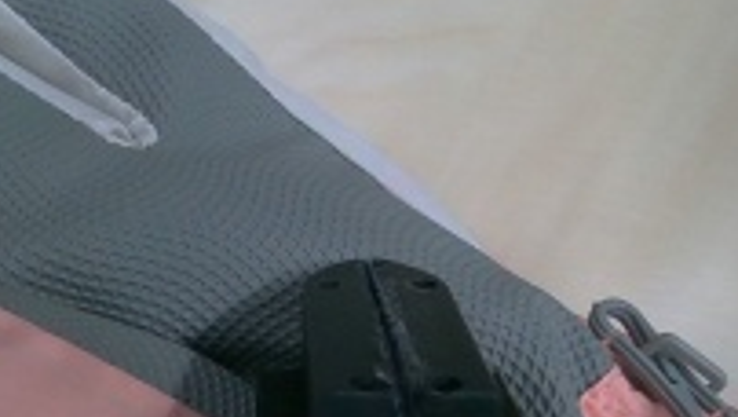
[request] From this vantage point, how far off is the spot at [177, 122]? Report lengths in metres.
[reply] about 0.136 m
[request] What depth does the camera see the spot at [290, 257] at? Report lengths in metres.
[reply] about 0.115 m
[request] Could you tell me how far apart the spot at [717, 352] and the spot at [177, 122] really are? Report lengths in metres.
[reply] about 0.114 m
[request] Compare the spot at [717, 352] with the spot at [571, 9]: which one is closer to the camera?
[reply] the spot at [717, 352]
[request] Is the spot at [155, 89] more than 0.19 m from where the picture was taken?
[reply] no
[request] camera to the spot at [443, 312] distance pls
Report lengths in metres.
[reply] about 0.097 m
